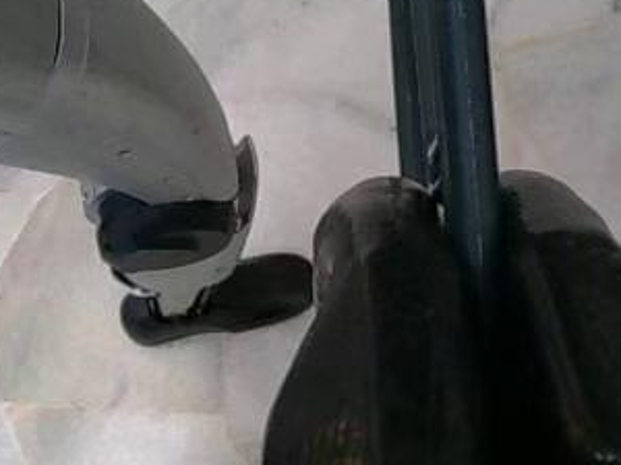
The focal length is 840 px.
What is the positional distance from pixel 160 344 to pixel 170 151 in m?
0.448

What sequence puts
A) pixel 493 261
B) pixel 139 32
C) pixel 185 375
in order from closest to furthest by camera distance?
pixel 493 261, pixel 139 32, pixel 185 375

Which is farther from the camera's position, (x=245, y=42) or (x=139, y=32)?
(x=245, y=42)

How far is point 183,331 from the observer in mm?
757

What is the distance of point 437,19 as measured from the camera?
0.083 meters

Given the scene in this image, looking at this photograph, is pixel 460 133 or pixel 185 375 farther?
pixel 185 375

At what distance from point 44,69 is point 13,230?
60.3 cm

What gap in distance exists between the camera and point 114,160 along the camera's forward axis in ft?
1.174

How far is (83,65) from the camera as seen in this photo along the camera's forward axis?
30.2 cm

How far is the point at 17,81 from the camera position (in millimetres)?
285

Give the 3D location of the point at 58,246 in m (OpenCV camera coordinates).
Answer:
(-0.245, 0.014, 0.849)

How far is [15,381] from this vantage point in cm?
81.1

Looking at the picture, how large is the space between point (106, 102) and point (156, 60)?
1.23 inches

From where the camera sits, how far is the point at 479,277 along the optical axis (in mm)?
73

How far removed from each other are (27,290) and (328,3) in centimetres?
42.2

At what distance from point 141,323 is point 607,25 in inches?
22.11

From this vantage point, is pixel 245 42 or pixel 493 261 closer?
pixel 493 261

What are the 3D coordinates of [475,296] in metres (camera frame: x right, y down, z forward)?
(0.014, 0.005, 0.072)

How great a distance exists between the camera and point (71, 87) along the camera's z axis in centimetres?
30.1

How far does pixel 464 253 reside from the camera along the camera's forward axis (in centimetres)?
7.5

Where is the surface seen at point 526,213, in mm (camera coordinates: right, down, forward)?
(19, -2, 74)

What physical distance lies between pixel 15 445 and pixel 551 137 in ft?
1.941

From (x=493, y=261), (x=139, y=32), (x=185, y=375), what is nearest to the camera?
(x=493, y=261)
